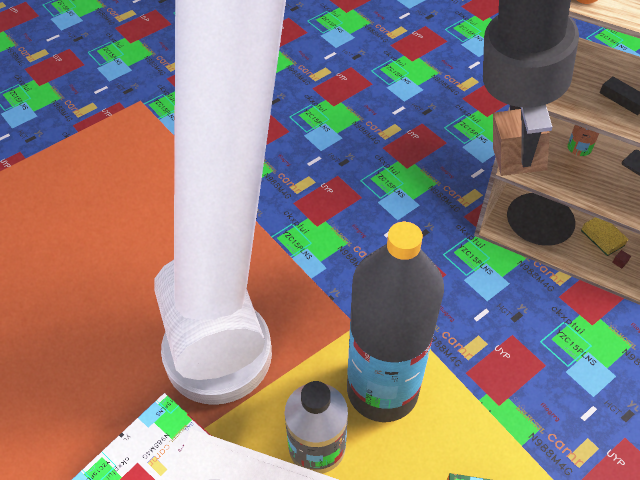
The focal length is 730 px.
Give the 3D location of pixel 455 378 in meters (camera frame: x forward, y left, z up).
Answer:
(0.891, -0.166, -0.170)

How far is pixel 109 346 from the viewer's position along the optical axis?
922mm

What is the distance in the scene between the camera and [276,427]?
856 millimetres

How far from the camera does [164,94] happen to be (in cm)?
250.7

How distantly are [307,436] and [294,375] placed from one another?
0.157 metres

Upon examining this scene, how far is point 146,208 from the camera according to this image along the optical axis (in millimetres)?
1055

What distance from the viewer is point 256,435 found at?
850 mm

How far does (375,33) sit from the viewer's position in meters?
2.695

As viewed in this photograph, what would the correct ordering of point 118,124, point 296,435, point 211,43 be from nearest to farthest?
point 211,43 < point 296,435 < point 118,124

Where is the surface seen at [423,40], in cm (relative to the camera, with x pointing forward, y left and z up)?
(266.9, -38.1, 73.3)

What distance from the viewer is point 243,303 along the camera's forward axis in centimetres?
80.2

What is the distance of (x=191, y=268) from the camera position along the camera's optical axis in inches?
27.89

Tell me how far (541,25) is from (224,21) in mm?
283

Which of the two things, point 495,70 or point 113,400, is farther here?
point 113,400

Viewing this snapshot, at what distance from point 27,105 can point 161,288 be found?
192.2 centimetres

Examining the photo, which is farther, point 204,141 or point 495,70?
point 495,70

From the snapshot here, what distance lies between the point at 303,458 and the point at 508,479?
0.234 m
